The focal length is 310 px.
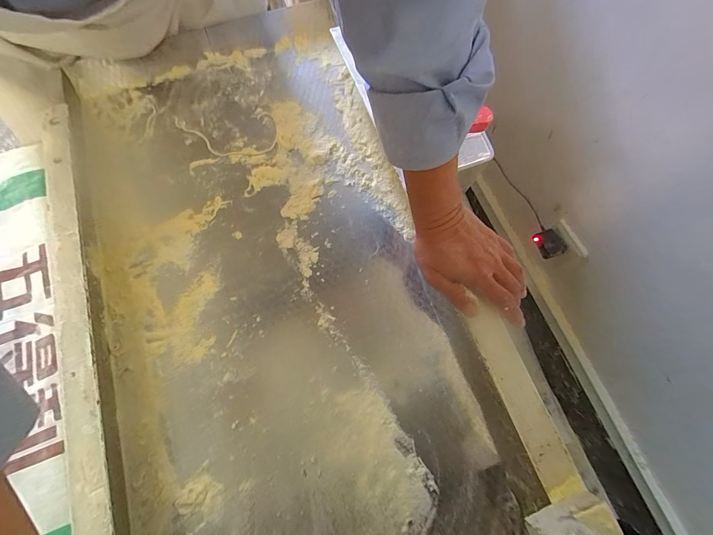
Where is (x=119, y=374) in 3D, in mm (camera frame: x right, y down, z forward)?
(-275, 124, 366)

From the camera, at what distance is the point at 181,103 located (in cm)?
48.1

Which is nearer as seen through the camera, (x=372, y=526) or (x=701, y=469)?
(x=372, y=526)

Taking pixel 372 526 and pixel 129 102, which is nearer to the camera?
pixel 372 526

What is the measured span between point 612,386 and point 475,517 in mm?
508

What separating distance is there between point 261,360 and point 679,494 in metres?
0.758

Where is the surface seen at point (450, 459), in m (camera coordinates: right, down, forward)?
(0.101, 0.207, 0.340)

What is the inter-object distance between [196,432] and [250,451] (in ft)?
0.213

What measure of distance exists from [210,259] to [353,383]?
0.242 metres

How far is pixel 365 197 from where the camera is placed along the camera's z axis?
1.417 feet

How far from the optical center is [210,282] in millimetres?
403

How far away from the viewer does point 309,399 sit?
363 mm

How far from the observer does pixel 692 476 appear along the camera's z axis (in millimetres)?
529

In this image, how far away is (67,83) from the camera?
469mm

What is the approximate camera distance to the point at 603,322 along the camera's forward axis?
2.071ft

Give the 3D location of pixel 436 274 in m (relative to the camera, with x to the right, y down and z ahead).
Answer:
(0.080, 0.007, 0.316)

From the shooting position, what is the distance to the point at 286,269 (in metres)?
0.408

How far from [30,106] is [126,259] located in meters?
0.245

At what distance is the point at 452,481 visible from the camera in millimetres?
333

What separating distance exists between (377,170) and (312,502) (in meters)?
0.404

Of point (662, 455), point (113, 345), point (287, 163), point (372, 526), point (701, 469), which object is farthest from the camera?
point (662, 455)

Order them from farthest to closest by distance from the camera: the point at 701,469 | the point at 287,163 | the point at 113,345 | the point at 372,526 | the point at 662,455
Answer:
the point at 662,455, the point at 701,469, the point at 287,163, the point at 113,345, the point at 372,526

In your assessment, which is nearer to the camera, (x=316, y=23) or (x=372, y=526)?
(x=372, y=526)
